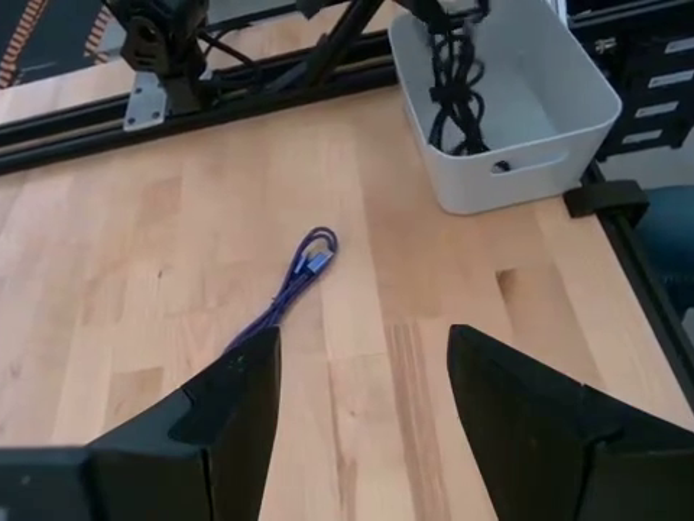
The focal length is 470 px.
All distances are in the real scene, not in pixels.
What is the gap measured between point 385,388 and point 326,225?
0.528 ft

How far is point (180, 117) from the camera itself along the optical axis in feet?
1.721

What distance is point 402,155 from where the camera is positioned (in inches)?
18.12

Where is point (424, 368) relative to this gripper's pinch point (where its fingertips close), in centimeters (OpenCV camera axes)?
(5.2, 5.9, 23.9)

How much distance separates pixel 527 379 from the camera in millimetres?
76

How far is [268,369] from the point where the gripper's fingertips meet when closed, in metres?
0.031

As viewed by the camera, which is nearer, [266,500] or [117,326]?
[266,500]

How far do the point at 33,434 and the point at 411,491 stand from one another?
1.014 feet

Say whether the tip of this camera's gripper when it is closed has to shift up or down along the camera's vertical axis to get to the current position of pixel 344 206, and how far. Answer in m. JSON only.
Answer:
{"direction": "up", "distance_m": 0.071}

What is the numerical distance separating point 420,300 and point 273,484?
174 mm

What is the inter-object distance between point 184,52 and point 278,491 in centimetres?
42.0

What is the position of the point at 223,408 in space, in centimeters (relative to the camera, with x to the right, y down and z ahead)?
(-1.8, 2.1, 6.5)

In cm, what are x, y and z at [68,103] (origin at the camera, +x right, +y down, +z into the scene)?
(-36.6, -20.6, 59.5)

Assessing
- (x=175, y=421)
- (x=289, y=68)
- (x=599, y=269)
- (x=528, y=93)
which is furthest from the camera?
(x=289, y=68)

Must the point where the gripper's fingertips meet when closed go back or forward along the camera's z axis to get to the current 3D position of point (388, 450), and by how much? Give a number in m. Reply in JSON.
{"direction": "forward", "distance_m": 0.213}

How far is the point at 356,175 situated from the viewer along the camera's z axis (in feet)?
1.500

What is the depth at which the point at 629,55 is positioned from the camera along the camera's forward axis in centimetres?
50.4

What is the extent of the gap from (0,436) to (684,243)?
72.7 centimetres

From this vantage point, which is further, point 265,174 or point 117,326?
point 265,174

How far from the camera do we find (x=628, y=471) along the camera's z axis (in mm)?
53

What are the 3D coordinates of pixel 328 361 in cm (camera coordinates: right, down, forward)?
(-1.4, 7.8, 36.4)

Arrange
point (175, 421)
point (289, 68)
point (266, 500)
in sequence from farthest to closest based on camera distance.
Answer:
point (289, 68), point (266, 500), point (175, 421)

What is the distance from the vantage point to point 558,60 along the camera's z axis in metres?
0.408

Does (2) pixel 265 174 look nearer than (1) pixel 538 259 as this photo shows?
No

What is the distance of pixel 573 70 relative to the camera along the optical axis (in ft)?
1.281

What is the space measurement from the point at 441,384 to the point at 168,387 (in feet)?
0.713

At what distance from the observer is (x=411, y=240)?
40.8cm
